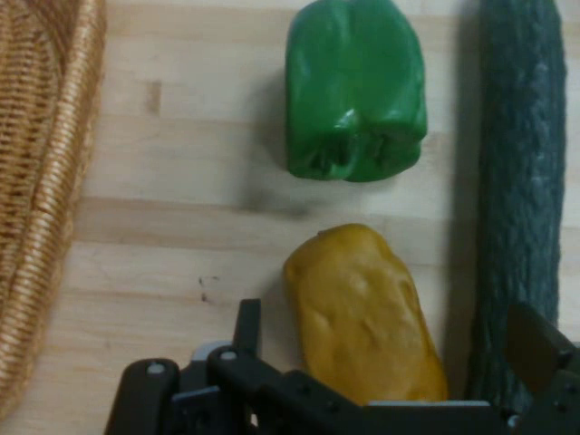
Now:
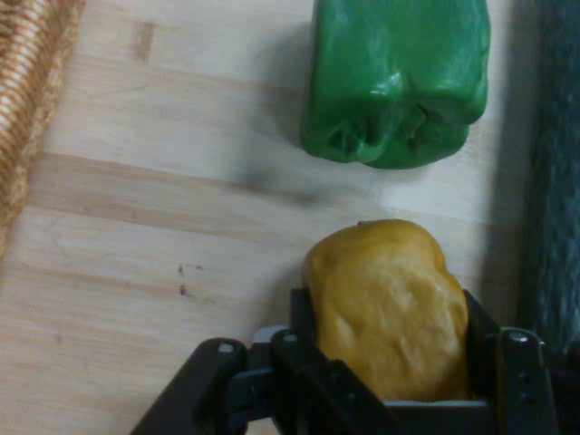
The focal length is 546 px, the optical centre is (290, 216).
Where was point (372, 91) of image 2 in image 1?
[335, 125]
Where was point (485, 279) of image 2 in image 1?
[452, 266]
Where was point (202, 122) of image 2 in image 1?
[208, 159]
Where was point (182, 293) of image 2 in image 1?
[203, 300]
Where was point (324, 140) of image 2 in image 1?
[305, 165]
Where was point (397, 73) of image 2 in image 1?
[351, 110]
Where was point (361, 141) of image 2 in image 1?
[333, 164]
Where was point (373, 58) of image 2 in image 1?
[332, 100]
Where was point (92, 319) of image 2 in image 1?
[134, 327]
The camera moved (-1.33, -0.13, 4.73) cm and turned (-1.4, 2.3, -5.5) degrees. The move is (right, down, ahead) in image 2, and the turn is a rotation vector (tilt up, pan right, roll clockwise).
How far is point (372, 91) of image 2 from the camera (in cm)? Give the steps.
In image 1: (335, 125)
Lens distortion: small
With the camera's turn undone = (335, 125) rotated by (1.4, -2.3, 5.5) degrees = (322, 115)
Disparity in x = 322 − 372 = -50 px
Pixels from centre = 322 − 290 = 32 px
Depth = (focal length × move right − pixels from centre × move ahead) ÷ disparity = (546 × (-1.33) − 32 × 4.73) ÷ (-50) = (-726.18 − 151.36) ÷ (-50) = -877.54 ÷ (-50) = 17.6 cm
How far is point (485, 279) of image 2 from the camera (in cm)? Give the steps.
In image 1: (452, 266)
Lens distortion: small
With the camera's turn undone = (452, 266) rotated by (1.4, -2.3, 5.5) degrees = (423, 266)
Disparity in x = 423 − 485 = -62 px
Pixels from centre = 423 − 290 = 133 px
Depth = (focal length × move right − pixels from centre × move ahead) ÷ disparity = (546 × (-1.33) − 133 × 4.73) ÷ (-62) = (-726.18 − 629.09) ÷ (-62) = -1355.27 ÷ (-62) = 21.9 cm
